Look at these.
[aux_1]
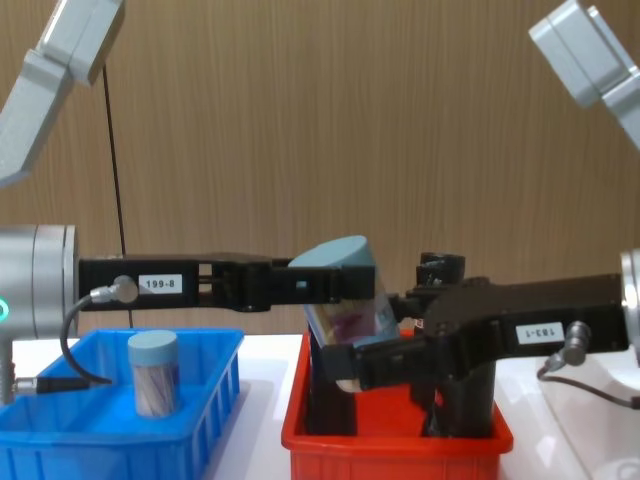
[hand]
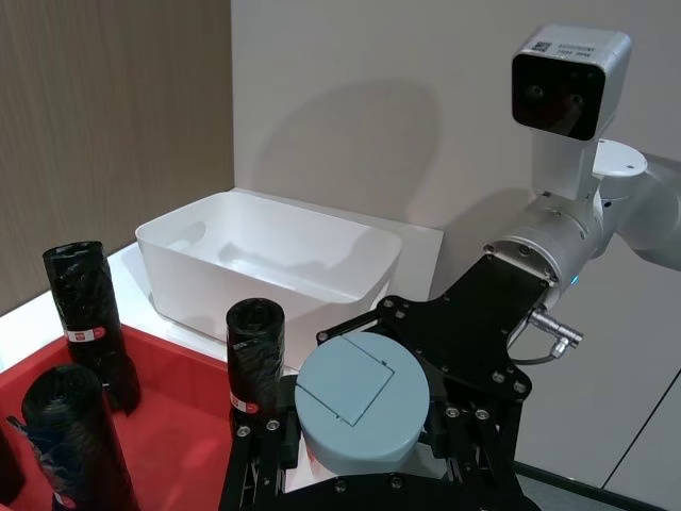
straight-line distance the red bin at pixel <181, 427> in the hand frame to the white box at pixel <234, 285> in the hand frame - 5.8 inches
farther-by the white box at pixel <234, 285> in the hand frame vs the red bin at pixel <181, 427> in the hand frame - 2.5 inches
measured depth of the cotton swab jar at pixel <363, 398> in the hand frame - 6.1 inches
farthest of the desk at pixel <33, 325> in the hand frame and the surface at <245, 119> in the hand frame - The surface at <245, 119> in the hand frame
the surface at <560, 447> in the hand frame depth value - 40.6 inches
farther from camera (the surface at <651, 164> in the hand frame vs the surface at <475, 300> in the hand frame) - The surface at <651, 164> in the hand frame
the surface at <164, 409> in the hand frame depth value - 16.0 inches
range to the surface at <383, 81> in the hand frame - 31.2 inches
